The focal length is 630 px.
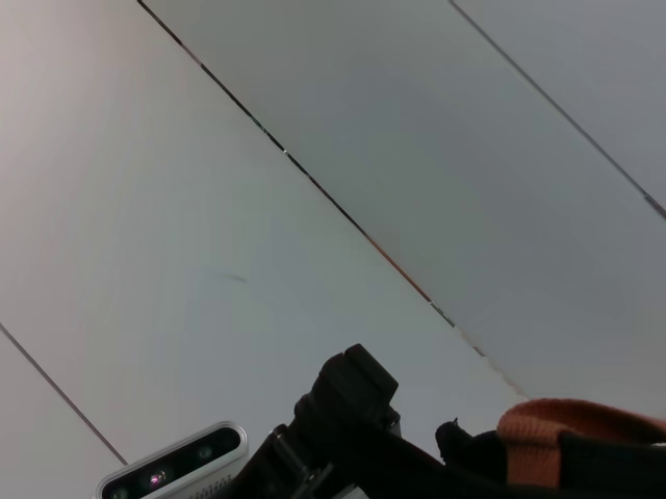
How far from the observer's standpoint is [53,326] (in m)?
0.76

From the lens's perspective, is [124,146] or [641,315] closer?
[641,315]

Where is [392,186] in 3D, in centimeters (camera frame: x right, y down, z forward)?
(6.5, -8.0, 77.9)

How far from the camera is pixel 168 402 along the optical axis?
0.76 metres

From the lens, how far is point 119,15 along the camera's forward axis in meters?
0.87

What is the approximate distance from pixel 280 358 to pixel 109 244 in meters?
0.26

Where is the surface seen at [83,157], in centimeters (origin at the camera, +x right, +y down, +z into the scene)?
(-32.8, -12.0, 81.3)

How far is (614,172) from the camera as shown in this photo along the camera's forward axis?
0.59 metres

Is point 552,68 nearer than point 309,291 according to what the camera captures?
Yes

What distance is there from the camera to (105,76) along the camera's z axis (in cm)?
84.6

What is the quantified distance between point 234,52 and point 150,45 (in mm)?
132

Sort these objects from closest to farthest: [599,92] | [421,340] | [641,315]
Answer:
[599,92]
[641,315]
[421,340]

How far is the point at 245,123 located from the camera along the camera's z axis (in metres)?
0.87

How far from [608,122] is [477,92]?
129 millimetres

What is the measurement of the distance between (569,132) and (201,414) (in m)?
0.52

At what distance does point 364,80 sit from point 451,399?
0.42m

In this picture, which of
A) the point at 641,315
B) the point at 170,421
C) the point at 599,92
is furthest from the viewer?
the point at 170,421

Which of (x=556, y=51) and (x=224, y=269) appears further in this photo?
(x=224, y=269)

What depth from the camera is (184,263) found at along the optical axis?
2.639 feet

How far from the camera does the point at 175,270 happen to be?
2.625 feet

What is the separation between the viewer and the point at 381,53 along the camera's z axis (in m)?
0.67

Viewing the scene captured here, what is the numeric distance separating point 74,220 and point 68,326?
0.13 meters

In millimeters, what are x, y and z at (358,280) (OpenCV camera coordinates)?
(25, 39, 846)
